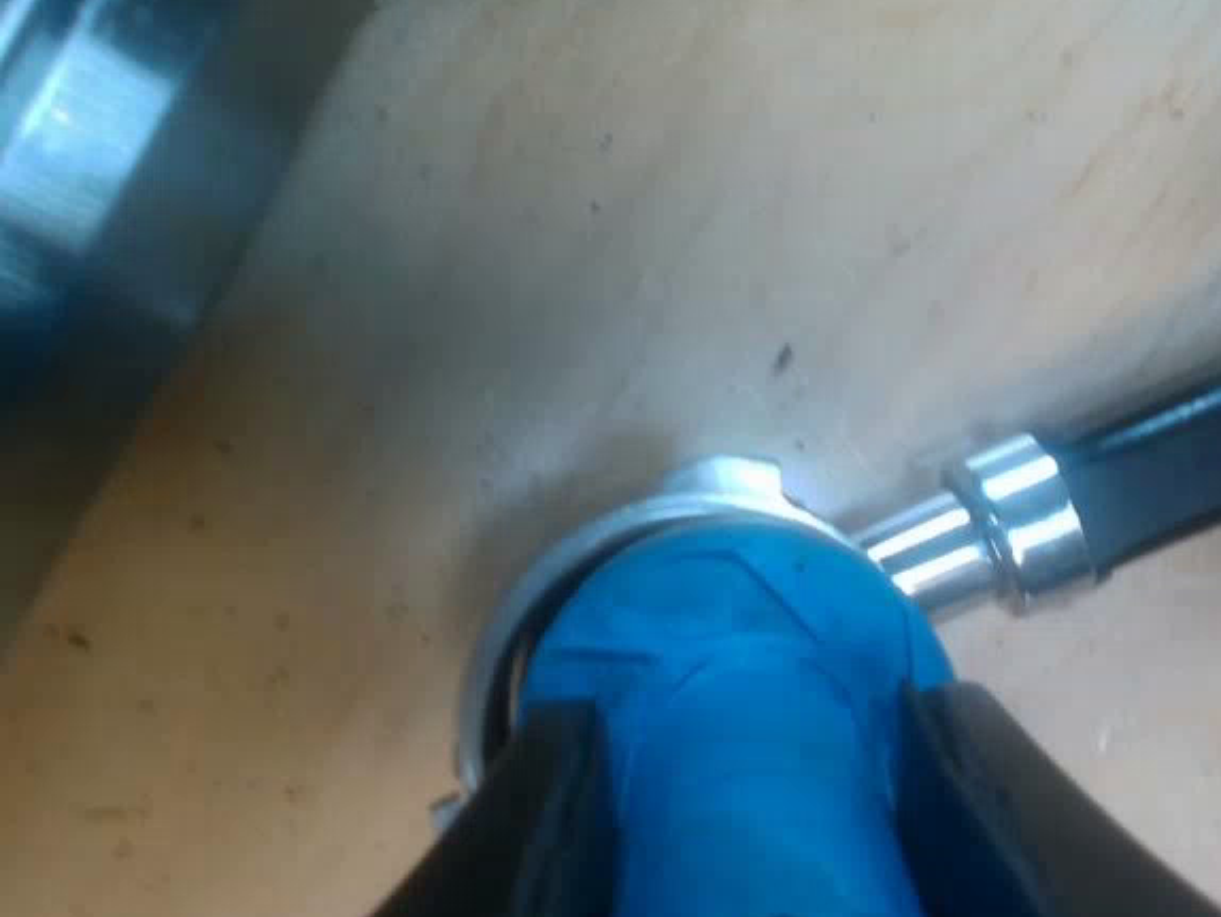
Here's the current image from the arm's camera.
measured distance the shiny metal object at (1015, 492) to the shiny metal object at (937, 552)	1.4 centimetres
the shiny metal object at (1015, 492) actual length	2.2 centimetres
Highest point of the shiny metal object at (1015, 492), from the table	2.3 centimetres
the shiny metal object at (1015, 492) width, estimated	1.2 centimetres
